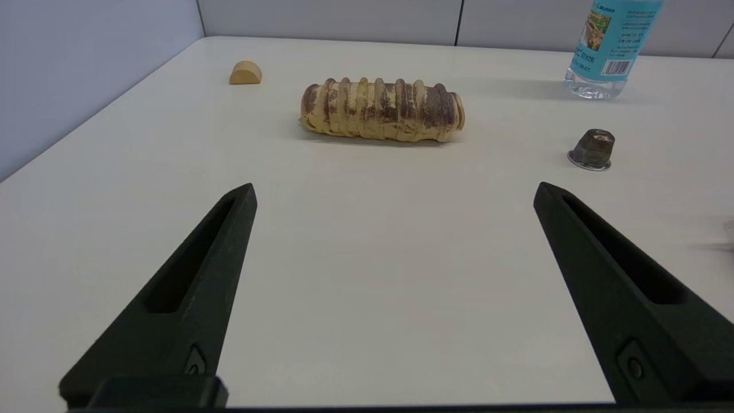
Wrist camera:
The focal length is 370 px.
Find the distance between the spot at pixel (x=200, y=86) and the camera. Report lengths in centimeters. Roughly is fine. Approx. 44 centimeters.
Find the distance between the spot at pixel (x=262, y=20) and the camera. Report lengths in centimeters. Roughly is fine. Approx. 58 centimeters.
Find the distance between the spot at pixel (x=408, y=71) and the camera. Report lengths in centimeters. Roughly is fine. Approx. 49 centimeters.
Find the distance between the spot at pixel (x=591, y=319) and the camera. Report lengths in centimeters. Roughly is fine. Approx. 9 centimeters.
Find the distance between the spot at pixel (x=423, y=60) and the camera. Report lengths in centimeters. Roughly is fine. Approx. 53 centimeters.
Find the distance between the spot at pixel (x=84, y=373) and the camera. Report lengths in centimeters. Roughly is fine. Approx. 6 centimeters.
